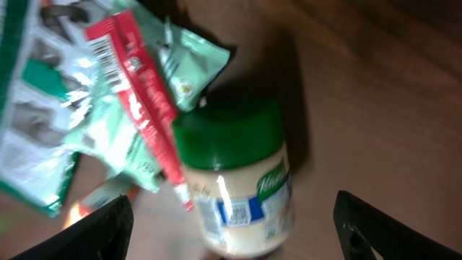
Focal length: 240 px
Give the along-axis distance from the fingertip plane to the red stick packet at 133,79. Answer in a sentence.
The forward distance from the fingertips along the approach axis to the red stick packet at 133,79 is 2.7 inches.
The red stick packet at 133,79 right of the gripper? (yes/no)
No
